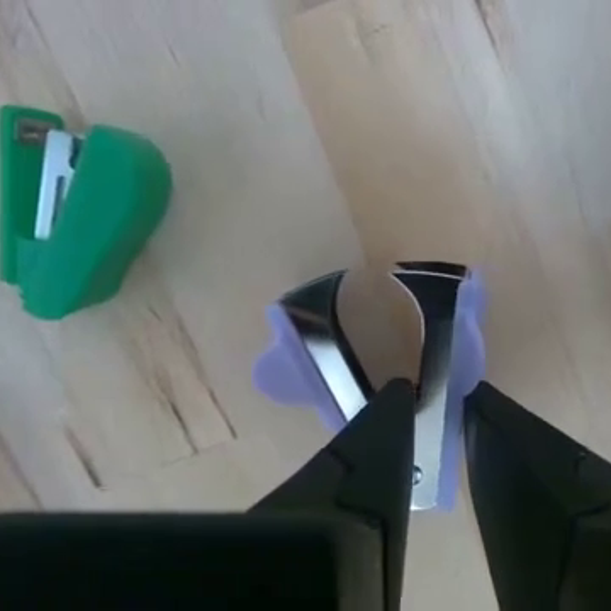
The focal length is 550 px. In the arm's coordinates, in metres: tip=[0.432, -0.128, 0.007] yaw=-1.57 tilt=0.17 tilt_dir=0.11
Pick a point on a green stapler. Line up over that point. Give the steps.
Green stapler: pixel (80, 207)
Spot straight below the gripper: (441, 400)
Offset right in the image ≈ -0.068 m
Offset up in the image ≈ 0.038 m
Image right, in the arm's axes = (cos(yaw), sin(yaw)) = (cos(-1.57), sin(-1.57)) = (0.001, -1.000)
Image up, in the arm's axes = (-sin(yaw), cos(yaw)) = (1.000, 0.001)
Move = offset right * image right + offset up * image up = -0.068 * (0.001, -1.000) + 0.038 * (1.000, 0.001) = (0.038, 0.068) m
New position = tip + move = (0.432, -0.128) + (0.038, 0.068) = (0.470, -0.060) m
Length of the move = sqrt(0.038^2 + 0.068^2) = 0.078 m
Lined up to begin with (within 0.02 m)? 0.078 >= 0.02, so no
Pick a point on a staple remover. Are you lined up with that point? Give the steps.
Staple remover: pixel (435, 348)
Spot straight below the gripper: (441, 400)
Offset right in the image ≈ -0.002 m
Offset up in the image ≈ 0.010 m
Image right, in the arm's axes = (cos(yaw), sin(yaw)) = (cos(-1.57), sin(-1.57)) = (0.001, -1.000)
Image up, in the arm's axes = (-sin(yaw), cos(yaw)) = (1.000, 0.001)
Move = offset right * image right + offset up * image up = -0.002 * (0.001, -1.000) + 0.010 * (1.000, 0.001) = (0.010, 0.002) m
New position = tip + move = (0.432, -0.128) + (0.010, 0.002) = (0.442, -0.126) m
Length of the move = sqrt(0.010^2 + 0.002^2) = 0.010 m
Lined up (within 0.02 m)? 0.010 < 0.02, so yes
